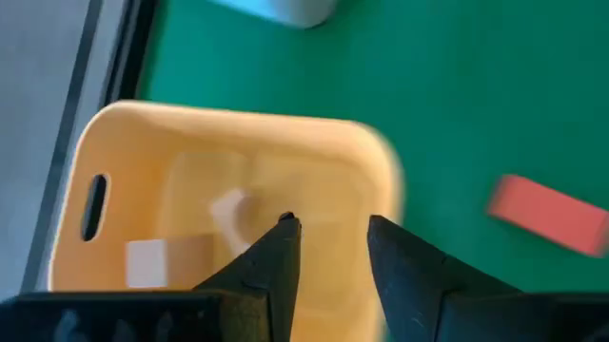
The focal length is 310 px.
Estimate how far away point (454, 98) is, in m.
0.230
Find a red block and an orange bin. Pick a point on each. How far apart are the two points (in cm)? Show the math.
Red block: at (548, 213), depth ≈ 19.8 cm
Orange bin: at (314, 166), depth ≈ 24.0 cm
Gap in the image plane ≈ 15.4 cm
Depth gap = 24.0 - 19.8 = 4.2 cm
Total distance = √(gap in the image plane² + depth gap²) = √(15.4² + 4.2²) = 16.0 cm
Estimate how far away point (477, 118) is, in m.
0.225
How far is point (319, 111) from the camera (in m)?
0.251
